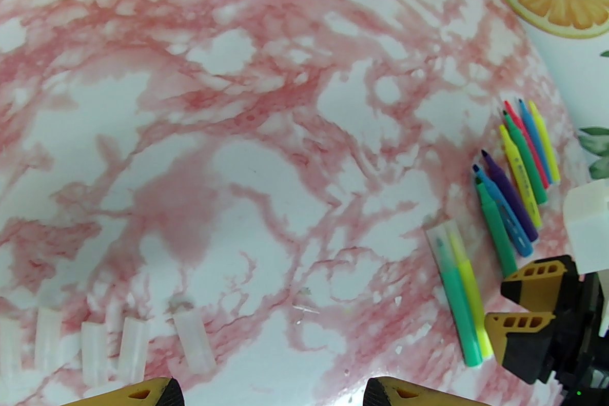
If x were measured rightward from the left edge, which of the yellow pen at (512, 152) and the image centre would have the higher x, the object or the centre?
the object
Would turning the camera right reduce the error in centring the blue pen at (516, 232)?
yes
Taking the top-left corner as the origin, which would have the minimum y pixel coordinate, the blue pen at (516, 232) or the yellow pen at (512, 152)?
the yellow pen
